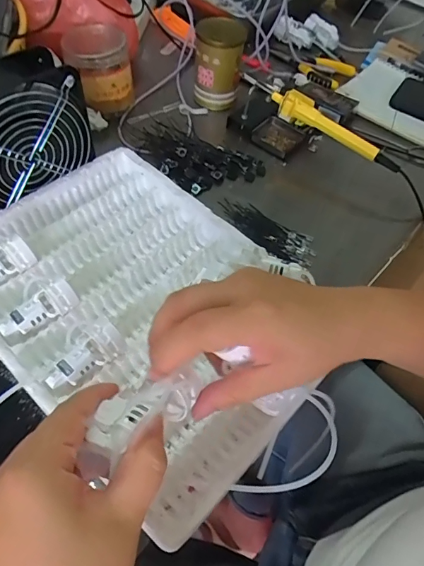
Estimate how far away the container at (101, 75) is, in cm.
56.2
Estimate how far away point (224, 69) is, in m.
0.57
